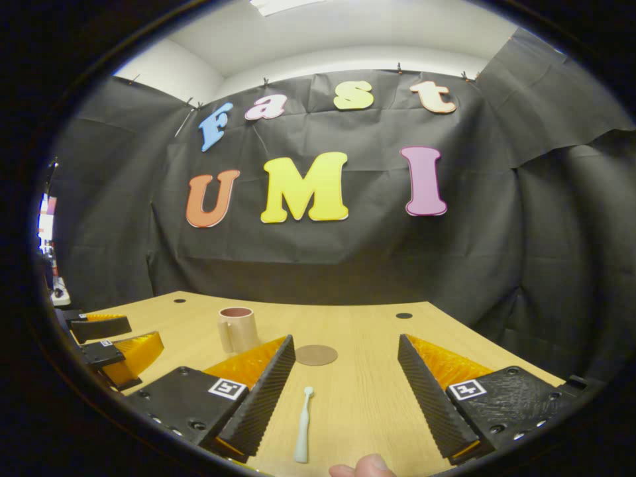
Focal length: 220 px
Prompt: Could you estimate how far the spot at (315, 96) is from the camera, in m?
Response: 0.865 metres

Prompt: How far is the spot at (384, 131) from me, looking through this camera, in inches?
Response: 30.3 inches

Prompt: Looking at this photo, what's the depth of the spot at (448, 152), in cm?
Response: 66.0 centimetres

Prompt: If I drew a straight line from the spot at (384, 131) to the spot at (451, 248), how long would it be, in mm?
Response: 614 millimetres

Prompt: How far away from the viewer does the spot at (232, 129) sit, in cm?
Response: 97.3 centimetres

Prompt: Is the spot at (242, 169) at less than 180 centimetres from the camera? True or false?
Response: true

